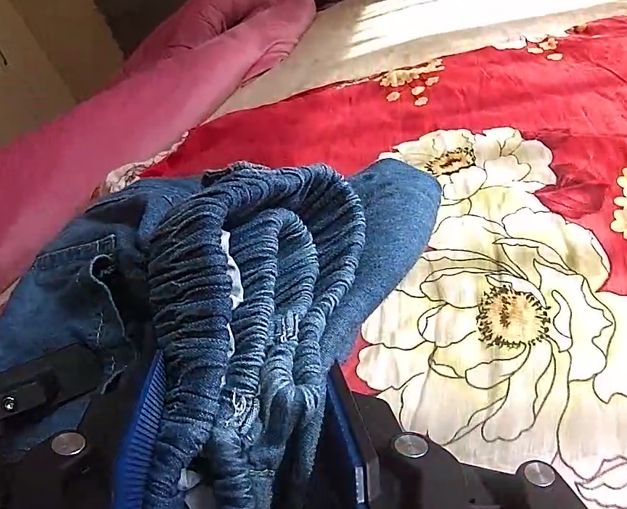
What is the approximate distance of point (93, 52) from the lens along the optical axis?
7.759 ft

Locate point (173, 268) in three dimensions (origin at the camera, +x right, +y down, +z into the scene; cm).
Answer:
(-3.8, 0.4, 11.6)

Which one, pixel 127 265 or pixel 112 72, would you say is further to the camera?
pixel 112 72

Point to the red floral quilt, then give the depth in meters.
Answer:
(607, 99), 0.312 meters

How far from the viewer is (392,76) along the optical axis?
1.738ft

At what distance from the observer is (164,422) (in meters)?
0.091

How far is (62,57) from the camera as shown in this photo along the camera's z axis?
2426 mm

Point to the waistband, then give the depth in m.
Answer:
[244, 295], 0.109 m

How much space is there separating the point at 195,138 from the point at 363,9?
0.741 m

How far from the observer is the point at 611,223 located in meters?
0.230

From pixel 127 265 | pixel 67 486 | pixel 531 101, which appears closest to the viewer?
pixel 67 486

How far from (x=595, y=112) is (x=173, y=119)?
683 millimetres

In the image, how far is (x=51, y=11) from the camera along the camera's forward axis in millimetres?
2185

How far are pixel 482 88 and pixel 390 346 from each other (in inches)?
12.50

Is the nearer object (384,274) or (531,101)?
(384,274)

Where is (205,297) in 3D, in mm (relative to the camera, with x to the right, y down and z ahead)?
(-26, 11, 107)

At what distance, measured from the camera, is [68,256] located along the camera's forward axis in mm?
168

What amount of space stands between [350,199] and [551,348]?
0.132 meters

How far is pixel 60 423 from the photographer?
0.123 metres
